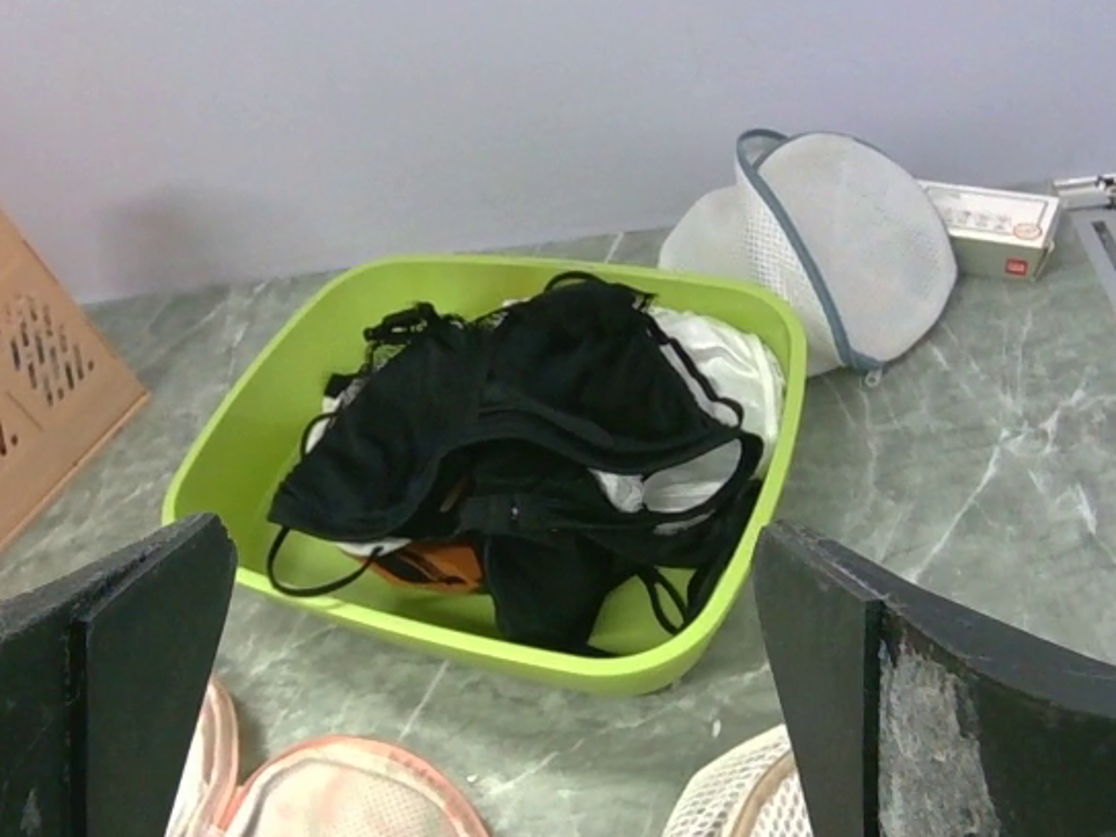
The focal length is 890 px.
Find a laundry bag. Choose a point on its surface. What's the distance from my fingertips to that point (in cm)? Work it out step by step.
Where the fingertips would meet: at (490, 537), depth ≈ 14.9 cm
Laundry bag: at (819, 228), depth ≈ 57.8 cm
Ahead = object depth − fingertip depth = 57.8 − 14.9 = 42.9 cm
Right of the fingertips ≈ 19.8 cm
Down from the fingertips ≈ -14.6 cm
Total distance = √(ahead² + right² + down²) = √(42.9² + 19.8² + (-14.6)²) = 49.5 cm
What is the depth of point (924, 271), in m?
0.589
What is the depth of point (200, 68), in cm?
68.5
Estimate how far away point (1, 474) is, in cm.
65.0
